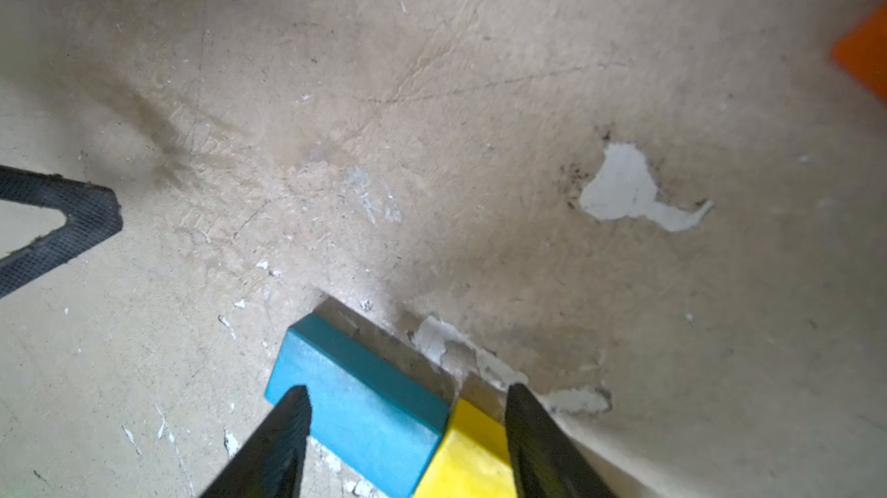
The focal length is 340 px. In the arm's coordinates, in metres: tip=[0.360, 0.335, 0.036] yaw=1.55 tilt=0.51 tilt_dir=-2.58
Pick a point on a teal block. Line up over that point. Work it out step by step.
Teal block: at (367, 412)
Spot straight below the gripper: (426, 365)
Offset right in the picture ≈ -0.016 m
Offset up in the picture ≈ -0.010 m
Picture right, in the arm's axes = (cos(yaw), sin(yaw)) = (cos(1.55), sin(1.55)) = (0.021, 1.000)
Picture up, in the arm's axes = (-sin(yaw), cos(yaw)) = (-1.000, 0.021)
Move = offset right · picture right + offset up · picture up = -0.016 · (0.021, 1.000) + (-0.010) · (-1.000, 0.021) = (0.010, -0.016) m
New position = tip + move = (0.360, 0.335) + (0.010, -0.016) = (0.370, 0.319) m
Distance to move = √(0.010² + (-0.016)²) = 0.019 m
Already lined up (within 0.02 m)? 0.019 < 0.02, so yes
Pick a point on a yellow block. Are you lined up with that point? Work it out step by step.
Yellow block: at (472, 464)
Spot straight below the gripper: (426, 365)
Offset right in the picture ≈ 0.017 m
Offset up in the picture ≈ -0.020 m
Picture right, in the arm's axes = (cos(yaw), sin(yaw)) = (cos(1.55), sin(1.55)) = (0.021, 1.000)
Picture up, in the arm's axes = (-sin(yaw), cos(yaw)) = (-1.000, 0.021)
Move = offset right · picture right + offset up · picture up = 0.017 · (0.021, 1.000) + (-0.020) · (-1.000, 0.021) = (0.020, 0.017) m
New position = tip + move = (0.360, 0.335) + (0.020, 0.017) = (0.380, 0.352) m
Distance to move = √(0.020² + 0.017²) = 0.026 m
Lined up (within 0.02 m)? 0.026 ≥ 0.02, so no
